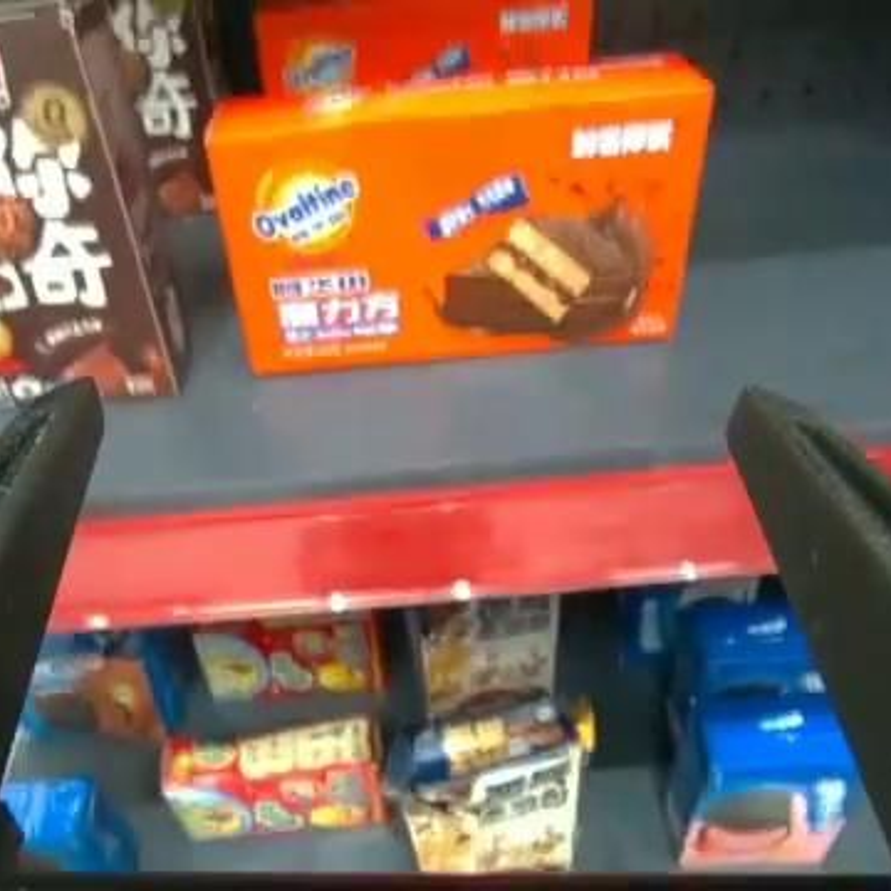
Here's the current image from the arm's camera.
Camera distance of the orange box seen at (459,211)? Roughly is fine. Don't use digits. thirty centimetres
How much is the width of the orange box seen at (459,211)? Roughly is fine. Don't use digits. ten centimetres
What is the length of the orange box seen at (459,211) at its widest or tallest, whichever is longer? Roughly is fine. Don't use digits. seventeen centimetres
